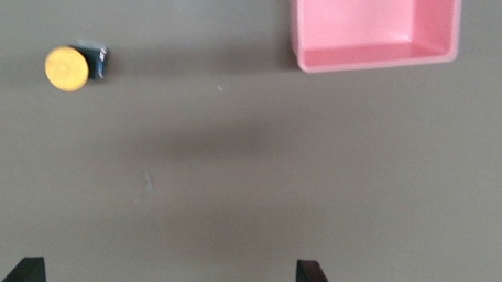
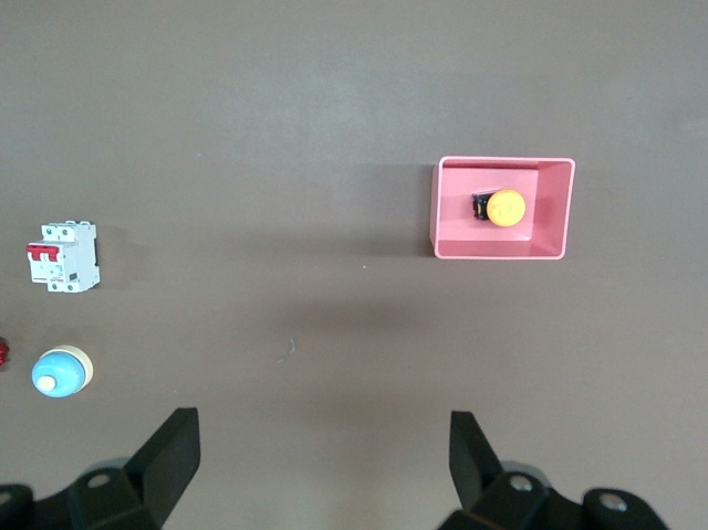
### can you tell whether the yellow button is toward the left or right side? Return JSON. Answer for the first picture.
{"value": "left"}

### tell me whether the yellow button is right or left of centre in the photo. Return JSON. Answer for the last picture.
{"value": "right"}

